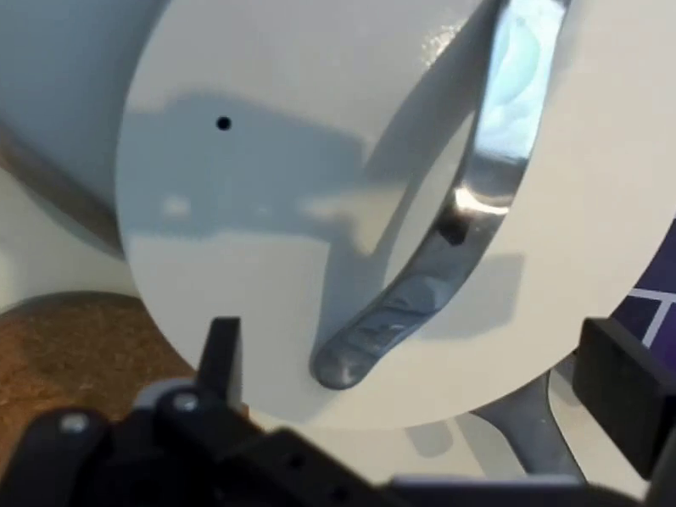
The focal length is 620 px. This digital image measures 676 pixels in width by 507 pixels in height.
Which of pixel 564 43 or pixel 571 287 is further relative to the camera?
pixel 571 287

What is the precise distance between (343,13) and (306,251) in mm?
75

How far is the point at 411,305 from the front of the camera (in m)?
0.198

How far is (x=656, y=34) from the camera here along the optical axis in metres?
0.215

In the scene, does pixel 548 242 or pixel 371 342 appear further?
pixel 548 242

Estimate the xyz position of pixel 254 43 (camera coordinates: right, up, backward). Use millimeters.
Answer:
(-24, 59, -176)

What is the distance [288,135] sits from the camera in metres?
0.190

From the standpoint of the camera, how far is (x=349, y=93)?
0.620ft

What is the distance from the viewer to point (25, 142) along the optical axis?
291 mm

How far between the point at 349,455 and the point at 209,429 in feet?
1.140

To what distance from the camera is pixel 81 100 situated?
0.290 meters

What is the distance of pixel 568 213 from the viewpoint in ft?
0.772

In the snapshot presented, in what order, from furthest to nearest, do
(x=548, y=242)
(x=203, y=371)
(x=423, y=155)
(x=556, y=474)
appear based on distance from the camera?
(x=556, y=474) > (x=548, y=242) > (x=423, y=155) > (x=203, y=371)

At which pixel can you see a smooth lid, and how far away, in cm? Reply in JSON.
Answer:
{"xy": [286, 167], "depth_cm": 19.4}

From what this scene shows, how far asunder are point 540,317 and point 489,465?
0.258 meters

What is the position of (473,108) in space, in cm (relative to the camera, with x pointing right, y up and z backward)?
(4.2, 4.6, -20.2)

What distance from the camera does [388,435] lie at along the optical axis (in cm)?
43.4

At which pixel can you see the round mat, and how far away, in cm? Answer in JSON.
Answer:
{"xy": [41, 362], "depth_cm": 33.0}

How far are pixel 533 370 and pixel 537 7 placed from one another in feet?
0.496
